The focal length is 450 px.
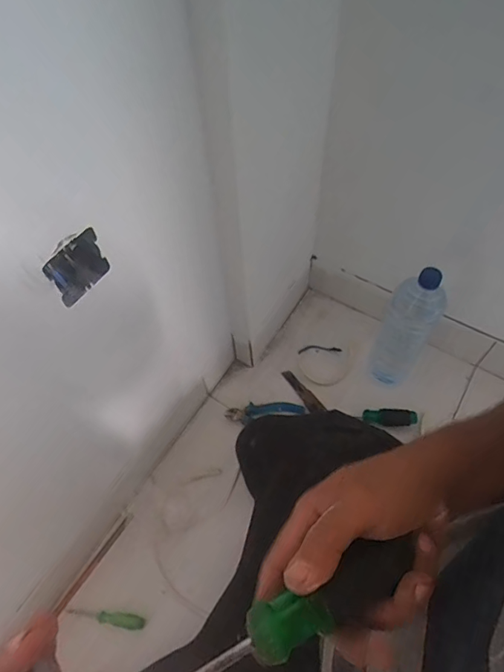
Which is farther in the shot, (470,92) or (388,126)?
(388,126)

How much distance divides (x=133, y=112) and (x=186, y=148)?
90 mm

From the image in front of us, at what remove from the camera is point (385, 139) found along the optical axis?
56.0 cm

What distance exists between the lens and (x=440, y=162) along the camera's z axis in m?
0.556

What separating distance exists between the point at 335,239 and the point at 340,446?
422 millimetres

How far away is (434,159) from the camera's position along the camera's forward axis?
561 millimetres

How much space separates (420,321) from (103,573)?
701 mm

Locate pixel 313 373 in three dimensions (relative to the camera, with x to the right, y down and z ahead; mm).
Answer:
(131, 80, 957)

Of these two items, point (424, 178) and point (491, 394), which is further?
point (491, 394)

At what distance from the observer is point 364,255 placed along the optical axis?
0.905 metres

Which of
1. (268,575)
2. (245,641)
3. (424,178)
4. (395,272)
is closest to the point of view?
(245,641)

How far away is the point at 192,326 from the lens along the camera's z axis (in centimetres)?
80.5

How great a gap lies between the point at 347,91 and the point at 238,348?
1.788 ft

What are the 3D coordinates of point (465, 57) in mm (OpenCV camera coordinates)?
(143, -187, 303)

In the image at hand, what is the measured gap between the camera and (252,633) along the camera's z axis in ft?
0.805

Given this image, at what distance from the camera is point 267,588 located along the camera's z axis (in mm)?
273

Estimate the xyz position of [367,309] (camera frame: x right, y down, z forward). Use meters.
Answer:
(0.263, -0.060, 1.027)

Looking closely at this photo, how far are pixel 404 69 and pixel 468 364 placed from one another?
0.708 metres

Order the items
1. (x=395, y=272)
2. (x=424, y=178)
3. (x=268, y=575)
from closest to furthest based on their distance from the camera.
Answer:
(x=268, y=575), (x=424, y=178), (x=395, y=272)

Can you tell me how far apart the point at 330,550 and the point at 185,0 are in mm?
463

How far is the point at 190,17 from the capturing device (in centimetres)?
41.8

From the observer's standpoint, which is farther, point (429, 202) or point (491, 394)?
point (491, 394)

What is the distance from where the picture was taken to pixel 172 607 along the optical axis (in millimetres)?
742
